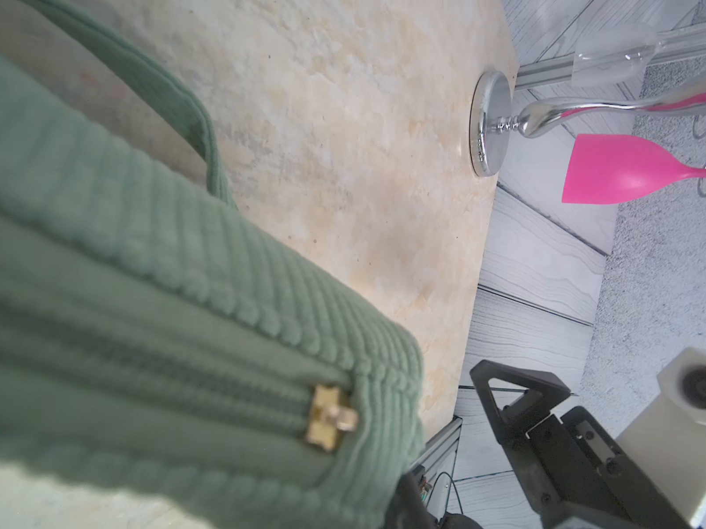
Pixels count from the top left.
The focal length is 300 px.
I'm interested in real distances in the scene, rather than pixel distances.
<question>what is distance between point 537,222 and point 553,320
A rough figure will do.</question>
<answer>Around 19 cm</answer>
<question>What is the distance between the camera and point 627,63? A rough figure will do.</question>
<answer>Around 45 cm</answer>
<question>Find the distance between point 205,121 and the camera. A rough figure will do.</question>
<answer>Around 16 cm</answer>
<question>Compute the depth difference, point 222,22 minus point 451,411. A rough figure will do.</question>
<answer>Around -45 cm</answer>
